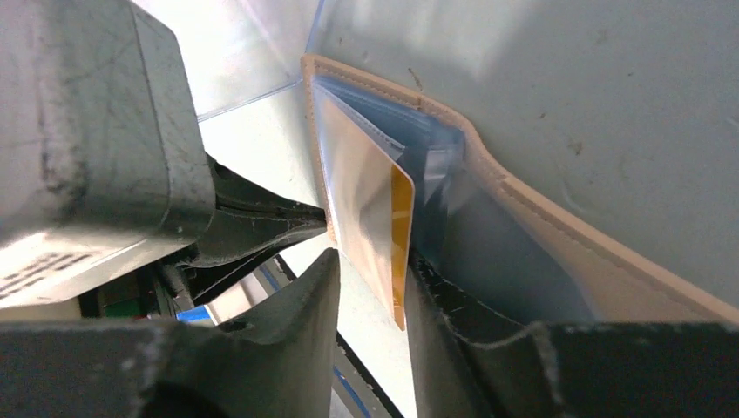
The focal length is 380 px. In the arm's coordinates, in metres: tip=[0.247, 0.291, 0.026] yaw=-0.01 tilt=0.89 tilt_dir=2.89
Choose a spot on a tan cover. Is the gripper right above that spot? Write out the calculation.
Tan cover: at (637, 292)
Where the gripper would land: (373, 252)
Gap right in the picture ≈ 0.078 m
Gap up in the picture ≈ 0.043 m (as if seen from straight overhead; perspective puts the point's pixel below the landing spot)
Picture right, in the arm's axes = (cos(yaw), sin(yaw)) = (cos(-0.01), sin(-0.01)) = (1.000, -0.010)
Picture up, in the arm's axes = (-sin(yaw), cos(yaw)) = (0.010, 1.000)
Move = gap right × picture right + gap up × picture up = 0.078 × (1.000, -0.010) + 0.043 × (0.010, 1.000) = (0.078, 0.042) m
New position = tip + move = (0.247, 0.291) + (0.078, 0.042) = (0.325, 0.333) m
Length of the move = √(0.078² + 0.042²) = 0.089 m
Lined up (within 0.02 m)? 0.089 ≥ 0.02, so no
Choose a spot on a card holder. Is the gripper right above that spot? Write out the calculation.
Card holder: at (506, 244)
Where the gripper would land: (373, 252)
Gap right in the picture ≈ 0.047 m
Gap up in the picture ≈ 0.034 m
Picture right, in the arm's axes = (cos(yaw), sin(yaw)) = (cos(-0.01), sin(-0.01)) = (1.000, -0.010)
Picture up, in the arm's axes = (-sin(yaw), cos(yaw)) = (0.010, 1.000)
Move = gap right × picture right + gap up × picture up = 0.047 × (1.000, -0.010) + 0.034 × (0.010, 1.000) = (0.047, 0.034) m
New position = tip + move = (0.247, 0.291) + (0.047, 0.034) = (0.294, 0.325) m
Length of the move = √(0.047² + 0.034²) = 0.058 m
Lined up (within 0.02 m)? 0.058 ≥ 0.02, so no
